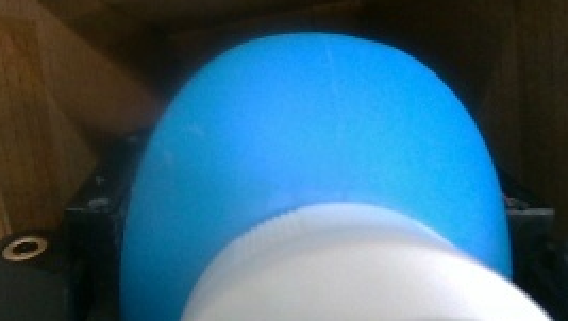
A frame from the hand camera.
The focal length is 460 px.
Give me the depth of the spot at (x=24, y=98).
0.079m, roughly.
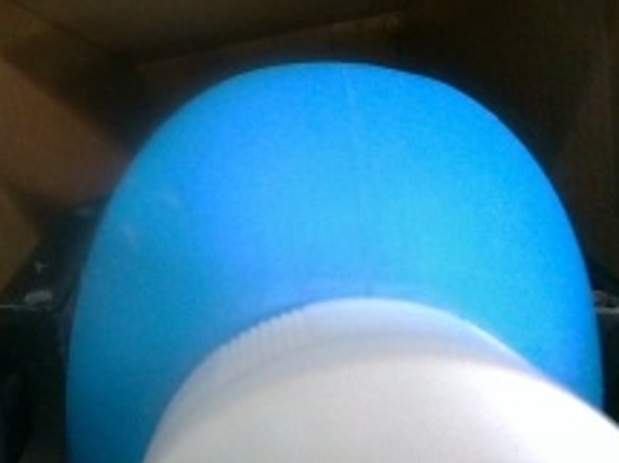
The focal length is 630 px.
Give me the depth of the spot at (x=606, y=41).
0.093m, roughly.
